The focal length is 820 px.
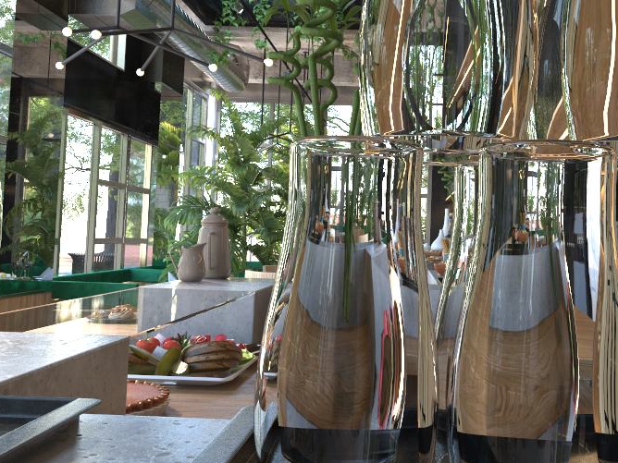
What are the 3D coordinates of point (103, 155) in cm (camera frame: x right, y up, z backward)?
(-247, 93, -1022)

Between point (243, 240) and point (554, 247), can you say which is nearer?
point (554, 247)

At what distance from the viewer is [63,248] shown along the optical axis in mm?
9226

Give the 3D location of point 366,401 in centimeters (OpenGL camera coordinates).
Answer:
(3, -9, -43)

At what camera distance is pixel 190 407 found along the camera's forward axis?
1473 millimetres

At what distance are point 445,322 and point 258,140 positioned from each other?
11.3m

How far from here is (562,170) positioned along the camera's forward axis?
42cm

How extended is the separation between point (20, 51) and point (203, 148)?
25.6ft

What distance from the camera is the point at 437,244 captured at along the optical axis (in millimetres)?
6235

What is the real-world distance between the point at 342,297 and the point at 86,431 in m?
0.31

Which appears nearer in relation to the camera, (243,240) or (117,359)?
(117,359)

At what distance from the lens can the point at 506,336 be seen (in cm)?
42

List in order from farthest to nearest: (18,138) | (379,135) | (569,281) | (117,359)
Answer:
(18,138), (117,359), (379,135), (569,281)

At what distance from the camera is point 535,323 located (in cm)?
41

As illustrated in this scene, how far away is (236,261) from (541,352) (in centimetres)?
1017

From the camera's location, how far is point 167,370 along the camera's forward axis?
169cm

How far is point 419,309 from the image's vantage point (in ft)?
1.47

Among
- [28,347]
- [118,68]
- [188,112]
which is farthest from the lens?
[188,112]

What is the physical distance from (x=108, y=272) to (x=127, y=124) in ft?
6.23

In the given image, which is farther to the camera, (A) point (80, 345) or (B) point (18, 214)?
(B) point (18, 214)

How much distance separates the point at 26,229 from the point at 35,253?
0.29 meters

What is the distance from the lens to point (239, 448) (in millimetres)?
538

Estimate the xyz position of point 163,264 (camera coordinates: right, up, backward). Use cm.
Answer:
(-194, -44, -1137)
